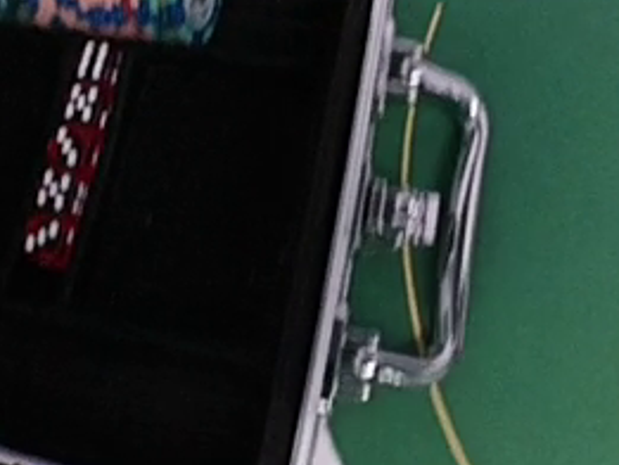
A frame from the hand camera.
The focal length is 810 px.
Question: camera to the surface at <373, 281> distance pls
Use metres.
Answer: 0.268m.

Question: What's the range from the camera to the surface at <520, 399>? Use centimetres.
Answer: 25.5cm.

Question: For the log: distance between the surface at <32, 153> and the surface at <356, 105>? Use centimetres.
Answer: 12.3cm.

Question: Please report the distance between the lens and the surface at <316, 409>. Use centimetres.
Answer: 23.0cm.

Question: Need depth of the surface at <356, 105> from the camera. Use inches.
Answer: 9.8in.

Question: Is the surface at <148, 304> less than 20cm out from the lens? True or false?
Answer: False.

